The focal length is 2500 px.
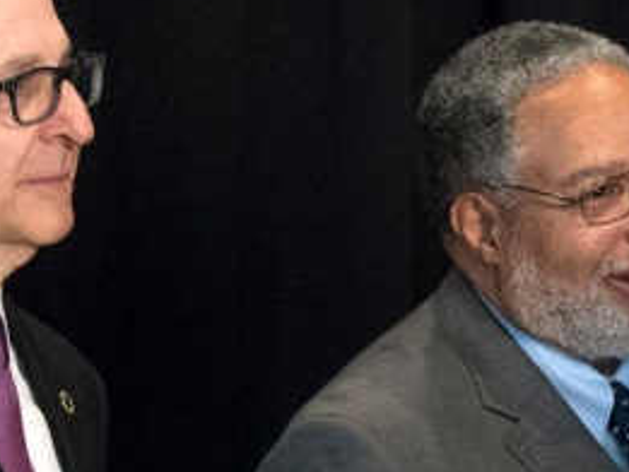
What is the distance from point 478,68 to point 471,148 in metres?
0.09

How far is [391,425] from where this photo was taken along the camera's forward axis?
2.63 m

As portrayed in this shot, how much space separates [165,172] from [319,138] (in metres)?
0.23

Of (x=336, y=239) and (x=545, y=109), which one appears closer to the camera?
(x=545, y=109)

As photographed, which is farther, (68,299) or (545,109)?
(68,299)

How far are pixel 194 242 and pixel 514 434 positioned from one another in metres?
0.94

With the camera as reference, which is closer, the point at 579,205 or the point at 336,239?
the point at 579,205

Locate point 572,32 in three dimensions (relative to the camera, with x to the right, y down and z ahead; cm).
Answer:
(30, -24, 296)

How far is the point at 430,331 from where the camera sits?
2.81 m

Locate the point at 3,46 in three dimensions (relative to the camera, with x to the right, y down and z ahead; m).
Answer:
(-0.36, -0.22, 2.95)

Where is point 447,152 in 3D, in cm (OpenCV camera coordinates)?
(16, -10, 297)

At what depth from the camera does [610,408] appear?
2.84 m

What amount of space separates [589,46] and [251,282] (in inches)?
31.2

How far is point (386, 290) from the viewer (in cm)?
357

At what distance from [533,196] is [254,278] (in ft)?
2.51

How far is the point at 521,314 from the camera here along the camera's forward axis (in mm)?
2839

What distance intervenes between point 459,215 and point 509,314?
0.14 m

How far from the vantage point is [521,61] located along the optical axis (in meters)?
2.92

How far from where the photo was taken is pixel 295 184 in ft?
11.7

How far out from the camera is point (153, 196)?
3.50 metres

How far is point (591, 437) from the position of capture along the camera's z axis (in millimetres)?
2730
